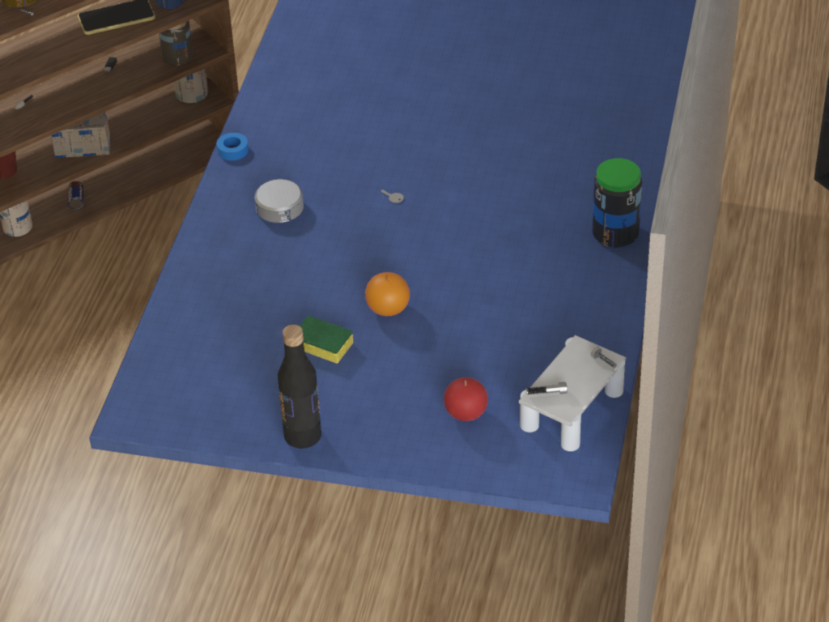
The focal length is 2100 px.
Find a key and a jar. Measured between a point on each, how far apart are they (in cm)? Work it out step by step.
Key: at (393, 197), depth ≈ 374.7 cm
Jar: at (617, 202), depth ≈ 356.2 cm
Difference across the image ≈ 38.0 cm
Depth difference = 374.7 - 356.2 = 18.5 cm
Total distance = √(difference across the image² + depth difference²) = √(38.0² + 18.5²) = 42.3 cm
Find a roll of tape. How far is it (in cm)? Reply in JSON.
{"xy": [232, 141], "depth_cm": 386.3}
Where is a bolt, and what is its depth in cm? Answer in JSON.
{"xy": [598, 354], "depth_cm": 334.5}
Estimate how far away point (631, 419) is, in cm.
425.4
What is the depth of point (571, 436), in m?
3.28
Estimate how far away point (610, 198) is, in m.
3.56
